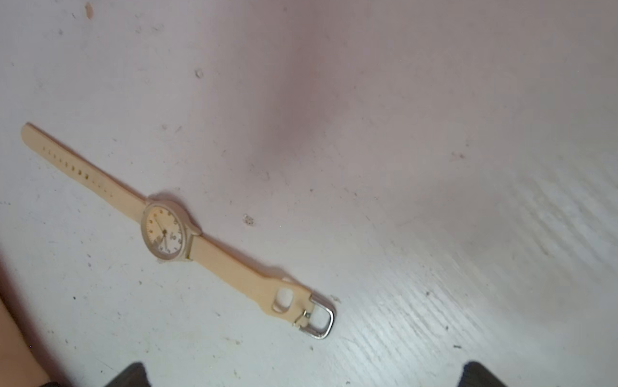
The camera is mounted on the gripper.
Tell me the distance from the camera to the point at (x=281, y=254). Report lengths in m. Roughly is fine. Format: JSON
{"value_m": 0.16}
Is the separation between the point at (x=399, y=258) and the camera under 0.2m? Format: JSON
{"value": true}
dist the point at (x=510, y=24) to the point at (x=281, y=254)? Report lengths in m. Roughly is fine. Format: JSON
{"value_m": 0.13}
